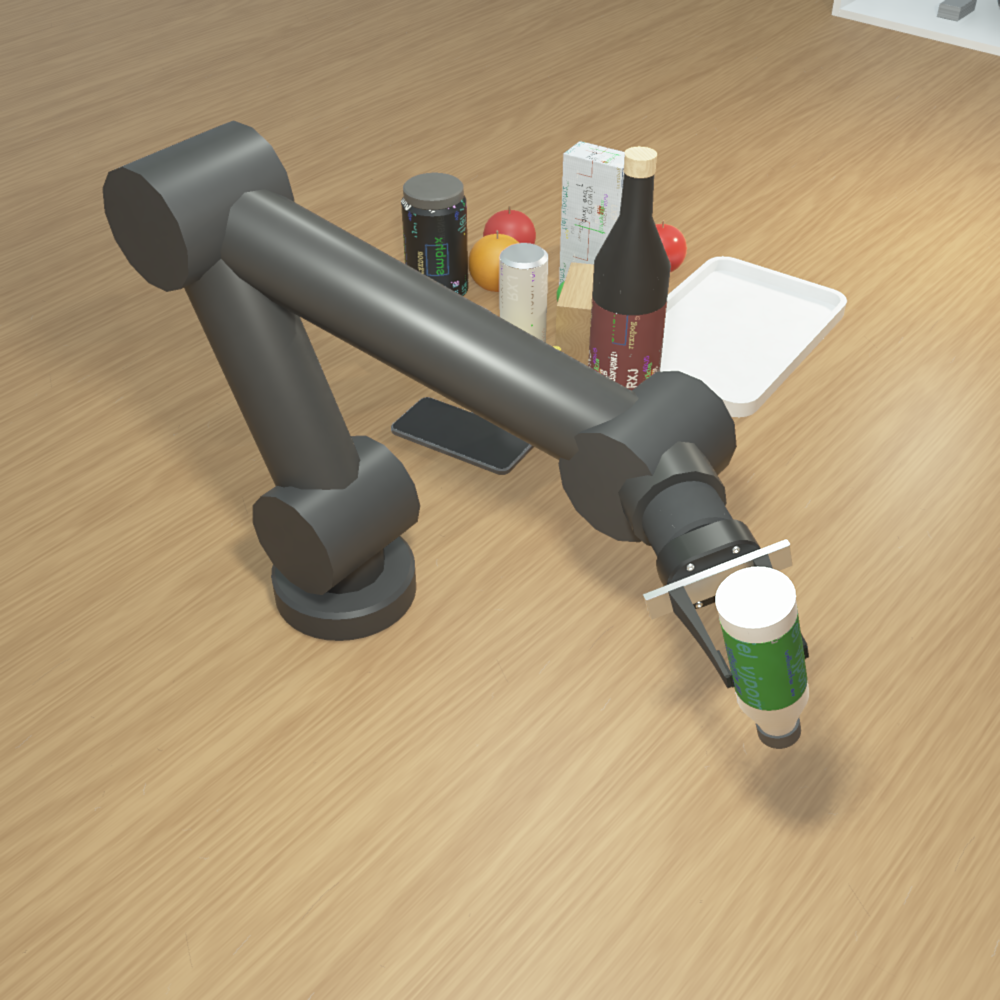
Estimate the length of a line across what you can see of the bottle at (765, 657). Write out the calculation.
Physical size ≈ 4.6 cm
Endpoints: (730, 665), (803, 650)
Size in pixels = √((803 - 730)² + (665 - 650)²) = 75 px
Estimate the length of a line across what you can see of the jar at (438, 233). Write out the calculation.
Physical size ≈ 7.5 cm
Endpoints: (403, 235), (466, 233)
Size in pixels = √((466 - 403)² + (235 - 233)²) = 63 px
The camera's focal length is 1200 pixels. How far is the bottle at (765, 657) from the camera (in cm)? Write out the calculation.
Distance from the camera = focal length · physical size / size in pixels = 1200 · 4.6 / 75 = 73.6 cm
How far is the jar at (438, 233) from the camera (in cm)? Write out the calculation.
Distance from the camera = focal length · physical size / size in pixels = 1200 · 7.5 / 63 = 142.9 cm
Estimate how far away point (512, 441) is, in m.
1.259
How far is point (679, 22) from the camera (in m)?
2.249
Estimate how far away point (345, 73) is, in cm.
206.1
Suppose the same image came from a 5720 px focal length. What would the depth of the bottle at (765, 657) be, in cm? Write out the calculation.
Distance from the camera = focal length · physical size / size in pixels = 5720 · 4.6 / 75 = 350.8 cm
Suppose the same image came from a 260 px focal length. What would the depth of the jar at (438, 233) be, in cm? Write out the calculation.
Distance from the camera = focal length · physical size / size in pixels = 260 · 7.5 / 63 = 31.0 cm
